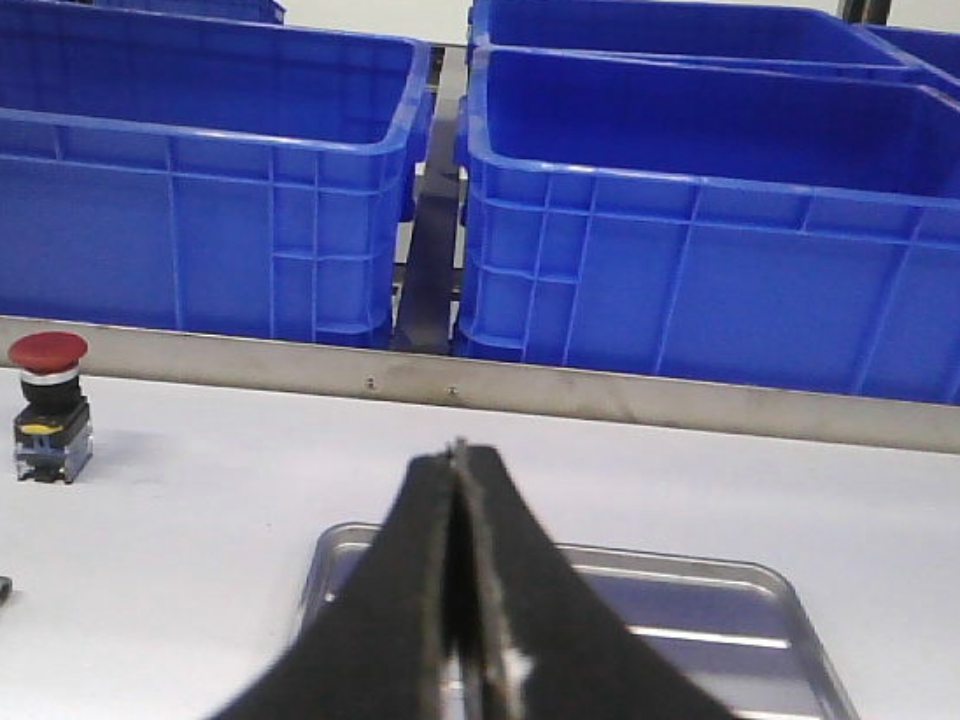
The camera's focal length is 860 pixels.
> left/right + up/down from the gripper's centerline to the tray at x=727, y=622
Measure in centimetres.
right: 12.9 centimeters; down: 22.1 centimeters
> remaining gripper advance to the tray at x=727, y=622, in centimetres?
22.7 centimeters
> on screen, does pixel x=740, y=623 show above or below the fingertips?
below
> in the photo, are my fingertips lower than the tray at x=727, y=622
no
